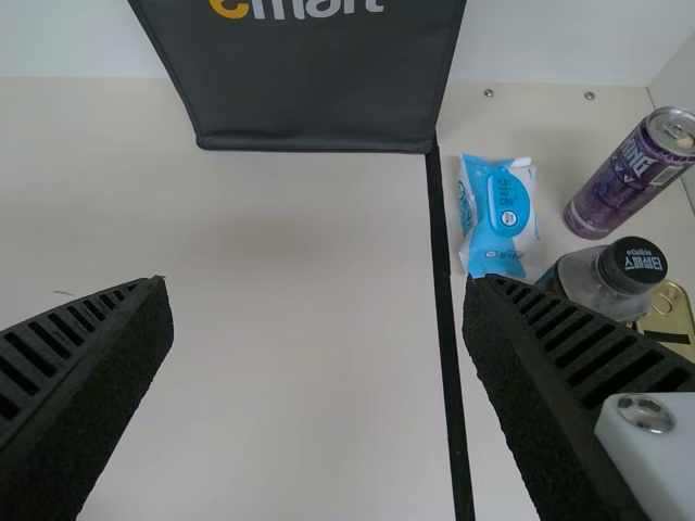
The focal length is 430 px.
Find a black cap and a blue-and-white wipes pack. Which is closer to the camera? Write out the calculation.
Black cap: at (633, 265), depth ≈ 29.3 cm
Blue-and-white wipes pack: at (495, 190), depth ≈ 44.6 cm
Comparison: 29.3 < 44.6
Answer: black cap
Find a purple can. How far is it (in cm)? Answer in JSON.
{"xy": [657, 152], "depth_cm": 35.7}
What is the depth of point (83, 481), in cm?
7.3
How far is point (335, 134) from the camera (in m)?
0.52
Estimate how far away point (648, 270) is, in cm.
29.2
